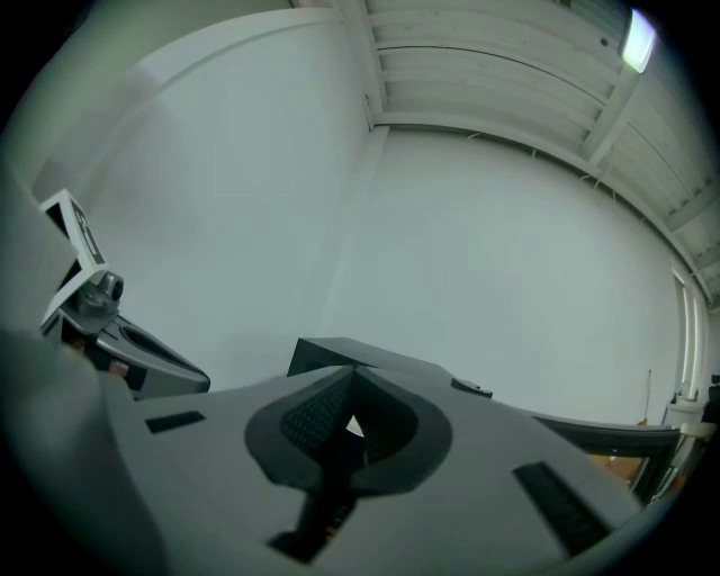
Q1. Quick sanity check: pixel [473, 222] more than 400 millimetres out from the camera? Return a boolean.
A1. true

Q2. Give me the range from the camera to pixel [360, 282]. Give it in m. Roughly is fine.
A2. It's about 0.83 metres away.

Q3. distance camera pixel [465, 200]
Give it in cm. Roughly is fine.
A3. I'd estimate 86 centimetres.

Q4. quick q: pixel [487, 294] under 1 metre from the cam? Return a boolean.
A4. true

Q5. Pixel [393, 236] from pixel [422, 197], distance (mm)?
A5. Around 335 millimetres, point to point.

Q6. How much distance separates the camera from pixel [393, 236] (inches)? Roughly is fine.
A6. I'd say 34 inches.

